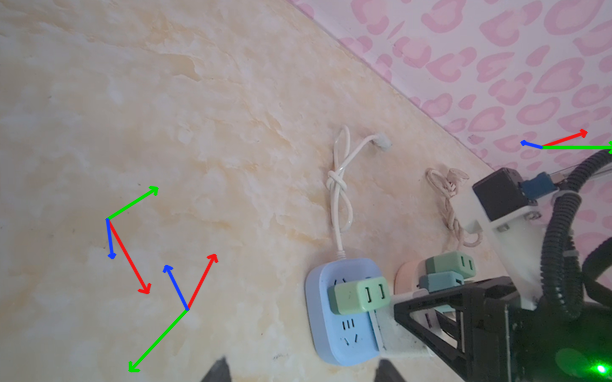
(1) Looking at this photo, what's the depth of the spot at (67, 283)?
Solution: 19.5 centimeters.
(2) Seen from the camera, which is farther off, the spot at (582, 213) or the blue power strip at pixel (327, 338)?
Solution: The spot at (582, 213).
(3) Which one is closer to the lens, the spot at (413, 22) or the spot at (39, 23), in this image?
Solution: The spot at (39, 23).
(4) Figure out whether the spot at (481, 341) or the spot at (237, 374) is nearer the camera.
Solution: The spot at (481, 341).
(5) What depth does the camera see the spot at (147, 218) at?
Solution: 24.1 centimeters.
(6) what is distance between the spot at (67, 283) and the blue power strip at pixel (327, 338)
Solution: 21.4 centimeters.
